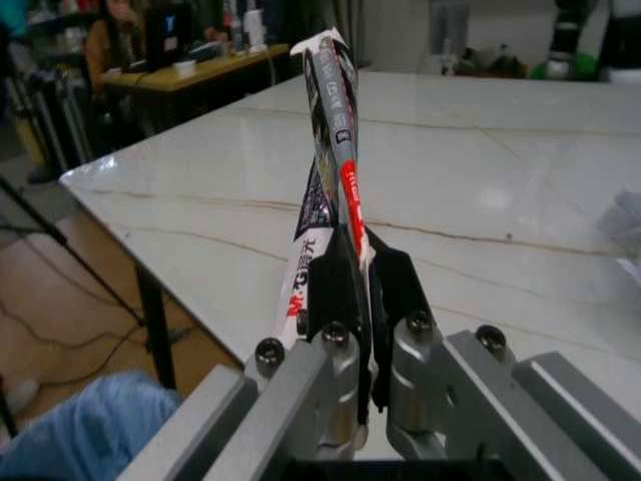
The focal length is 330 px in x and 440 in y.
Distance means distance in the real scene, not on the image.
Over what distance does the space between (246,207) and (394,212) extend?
0.679ft

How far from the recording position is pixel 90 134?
2347 millimetres

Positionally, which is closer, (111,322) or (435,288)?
(435,288)

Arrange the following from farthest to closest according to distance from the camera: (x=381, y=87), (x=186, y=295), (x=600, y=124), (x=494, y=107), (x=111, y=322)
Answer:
1. (x=111, y=322)
2. (x=381, y=87)
3. (x=494, y=107)
4. (x=600, y=124)
5. (x=186, y=295)

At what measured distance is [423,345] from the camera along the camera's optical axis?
0.085 m

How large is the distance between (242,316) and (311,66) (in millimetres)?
203

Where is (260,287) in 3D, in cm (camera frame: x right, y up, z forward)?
(-5.7, -3.7, 33.2)

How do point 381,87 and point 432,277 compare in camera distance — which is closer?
point 432,277

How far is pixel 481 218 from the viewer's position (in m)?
0.359

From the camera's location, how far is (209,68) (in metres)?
1.717

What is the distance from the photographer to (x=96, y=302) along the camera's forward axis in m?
1.703

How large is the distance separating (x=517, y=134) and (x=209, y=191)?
0.493 meters

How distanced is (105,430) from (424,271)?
29.5 centimetres

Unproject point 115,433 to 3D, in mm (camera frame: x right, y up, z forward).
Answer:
(-161, -117, 256)

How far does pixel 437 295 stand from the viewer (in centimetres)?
28.8

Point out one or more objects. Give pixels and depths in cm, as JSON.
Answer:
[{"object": "wrapper", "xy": [335, 164], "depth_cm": 14.2}]

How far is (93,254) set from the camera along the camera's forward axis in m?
2.021

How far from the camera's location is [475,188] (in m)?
0.408
